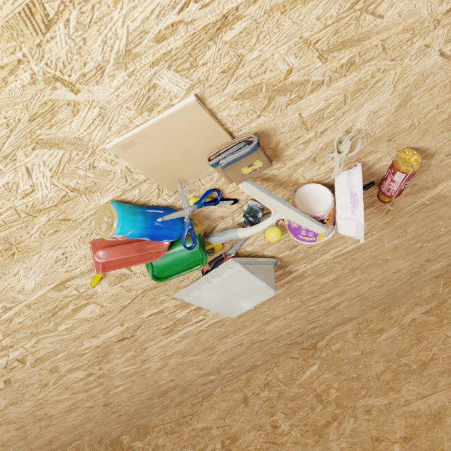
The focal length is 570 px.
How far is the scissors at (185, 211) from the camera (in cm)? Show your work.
Edges: (217, 189), (184, 247)
Real size across the line of sight ≈ 12.0 cm
Size in the image = √((217 − 184)² + (247 − 189)²) = 67 px
Distance = focal length × real size / size in the image = 570 × 12.0 / 67 = 102.1 cm
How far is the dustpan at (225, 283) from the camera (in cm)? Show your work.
Edges: (173, 298), (277, 261)
Real size across the line of sight ≈ 29.6 cm
Size in the image = √((277 − 173)² + (298 − 261)²) = 110 px
Distance = focal length × real size / size in the image = 570 × 29.6 / 110 = 153.4 cm
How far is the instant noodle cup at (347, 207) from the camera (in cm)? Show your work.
Edges: (358, 162), (362, 242)
Real size across the line of sight ≈ 17.4 cm
Size in the image = √((362 − 358)² + (242 − 162)²) = 80 px
Distance = focal length × real size / size in the image = 570 × 17.4 / 80 = 124.0 cm
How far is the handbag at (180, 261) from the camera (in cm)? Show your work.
Edges: (147, 270), (205, 248)
Real size across the line of sight ≈ 12.9 cm
Size in the image = √((205 − 147)² + (270 − 248)²) = 62 px
Distance = focal length × real size / size in the image = 570 × 12.9 / 62 = 118.6 cm
